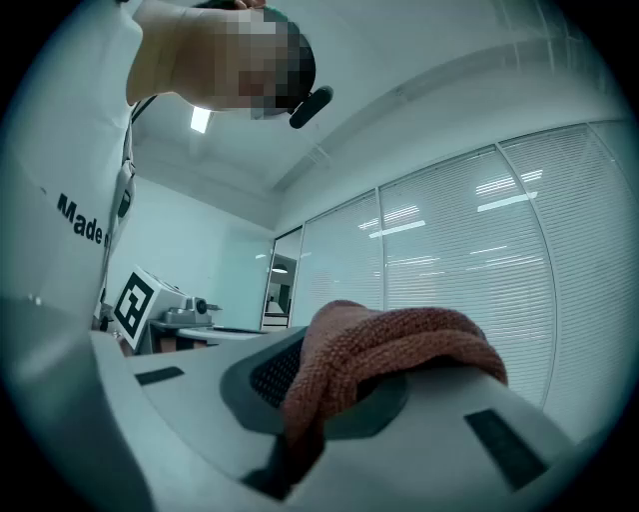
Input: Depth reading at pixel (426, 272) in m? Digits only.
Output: 0.83
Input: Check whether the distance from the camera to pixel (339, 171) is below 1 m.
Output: Nope
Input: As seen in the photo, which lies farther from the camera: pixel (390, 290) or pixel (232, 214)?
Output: pixel (232, 214)
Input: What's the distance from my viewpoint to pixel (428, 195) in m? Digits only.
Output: 0.92
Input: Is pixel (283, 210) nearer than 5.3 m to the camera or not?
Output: Yep
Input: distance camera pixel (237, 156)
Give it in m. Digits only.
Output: 2.03
